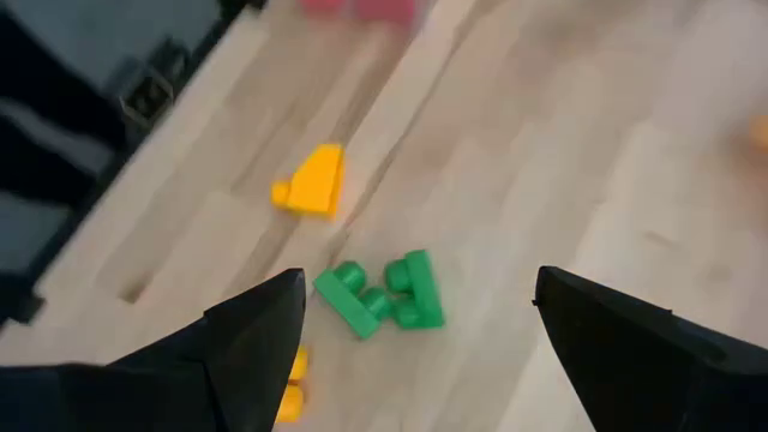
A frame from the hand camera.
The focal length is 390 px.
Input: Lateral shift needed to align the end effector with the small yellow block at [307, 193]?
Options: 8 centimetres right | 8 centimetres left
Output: 8 centimetres left
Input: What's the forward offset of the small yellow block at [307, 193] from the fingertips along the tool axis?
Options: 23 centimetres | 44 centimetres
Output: 23 centimetres
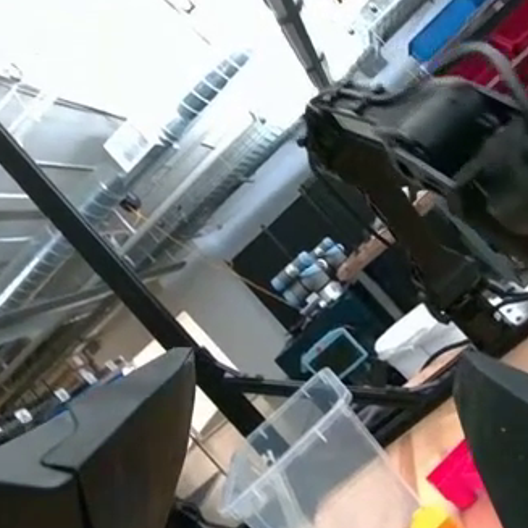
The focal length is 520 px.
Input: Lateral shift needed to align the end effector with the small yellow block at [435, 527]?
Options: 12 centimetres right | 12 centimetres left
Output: 12 centimetres right
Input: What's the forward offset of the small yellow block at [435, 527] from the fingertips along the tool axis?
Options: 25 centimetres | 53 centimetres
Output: 25 centimetres
